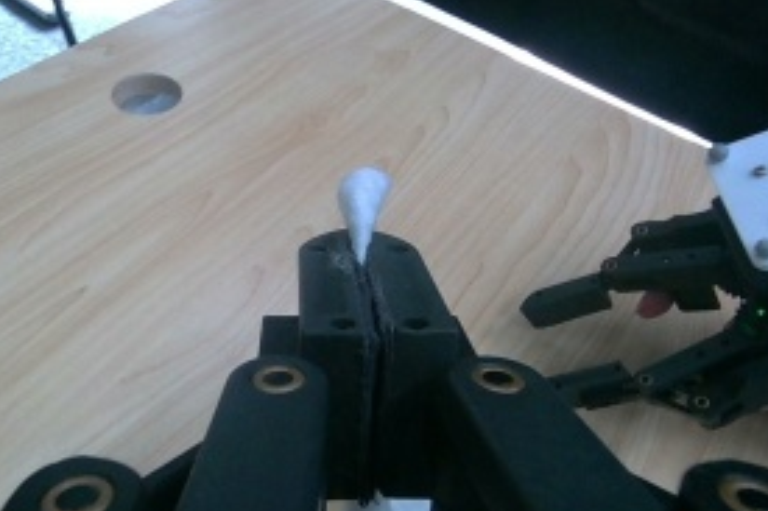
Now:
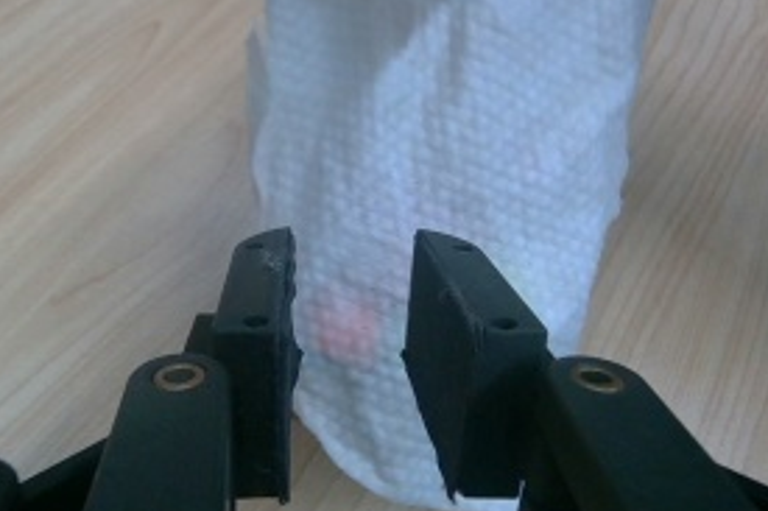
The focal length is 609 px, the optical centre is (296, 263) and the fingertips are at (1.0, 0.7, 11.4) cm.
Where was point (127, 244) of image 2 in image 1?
[176, 345]
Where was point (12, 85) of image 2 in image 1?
[106, 230]
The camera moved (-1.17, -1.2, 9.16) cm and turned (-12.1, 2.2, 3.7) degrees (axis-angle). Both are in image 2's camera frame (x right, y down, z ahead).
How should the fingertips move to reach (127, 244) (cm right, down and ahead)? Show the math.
In image 1: (176, 345)
Lens distortion: small
Corrected for the turn = (176, 345) rotated by (12.1, -2.2, -3.7) degrees = (154, 224)
Shift in x = 154 - 127 = 27 px
Pixels from centre = 154 - 296 = -142 px
Depth = (focal length * move right - pixels from centre * move ahead) / shift = (609 * (-1.17) - (-142) * 9.16) / 27 = (-712.53 - (-1300.72)) / 27 = 588.19 / 27 = 21.8 cm
Right of the camera = (x - centre x) * depth / focal length = (127 - 296) * 21.8 / 609 = -6.0 cm
Down from the camera = (y - centre y) * depth / focal length = (244 - 263) * 21.8 / 609 = -0.7 cm
From the fingertips = (right, down, depth) - fingertips = (-6.0, -0.7, 21.8) - (1.0, 0.7, 11.4) = (-7.0, -1.4, 10.4) cm
Between the fingers? no
